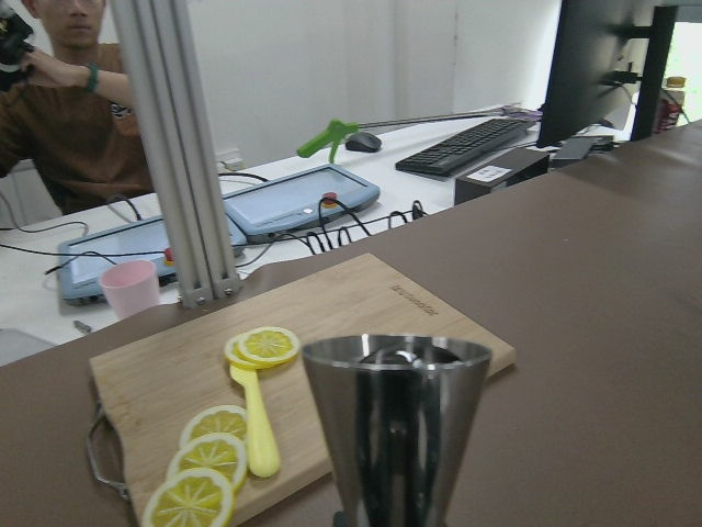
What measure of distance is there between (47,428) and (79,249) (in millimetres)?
539

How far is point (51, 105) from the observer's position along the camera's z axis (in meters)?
1.330

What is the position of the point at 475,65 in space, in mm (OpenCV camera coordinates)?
(577, -936, 2376)

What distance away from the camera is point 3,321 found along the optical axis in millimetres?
776

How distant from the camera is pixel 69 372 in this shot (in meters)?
0.503

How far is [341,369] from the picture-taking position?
11.2 cm

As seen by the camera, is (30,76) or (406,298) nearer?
(406,298)

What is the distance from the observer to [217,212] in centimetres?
55.5

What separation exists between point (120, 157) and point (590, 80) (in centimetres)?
120.2

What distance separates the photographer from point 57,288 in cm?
85.0

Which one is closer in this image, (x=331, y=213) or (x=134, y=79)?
(x=134, y=79)

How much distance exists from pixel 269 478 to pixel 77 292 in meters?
0.565

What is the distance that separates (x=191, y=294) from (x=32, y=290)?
44.9 cm

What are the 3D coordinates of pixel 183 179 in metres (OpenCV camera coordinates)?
(-0.172, -0.089, 0.522)

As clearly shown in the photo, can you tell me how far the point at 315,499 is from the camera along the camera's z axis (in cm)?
36.8

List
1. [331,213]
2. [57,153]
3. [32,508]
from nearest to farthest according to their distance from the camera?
[32,508], [331,213], [57,153]

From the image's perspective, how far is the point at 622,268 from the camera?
1.997ft

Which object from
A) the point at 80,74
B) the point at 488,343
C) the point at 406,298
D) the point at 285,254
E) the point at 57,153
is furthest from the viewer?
the point at 57,153

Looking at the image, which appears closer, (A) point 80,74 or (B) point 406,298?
(B) point 406,298

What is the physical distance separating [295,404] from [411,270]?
0.264 metres

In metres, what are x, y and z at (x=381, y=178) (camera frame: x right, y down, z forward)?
(0.068, -0.202, 1.174)

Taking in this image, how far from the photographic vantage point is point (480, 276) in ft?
2.012

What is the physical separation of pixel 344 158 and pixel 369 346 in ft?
3.990
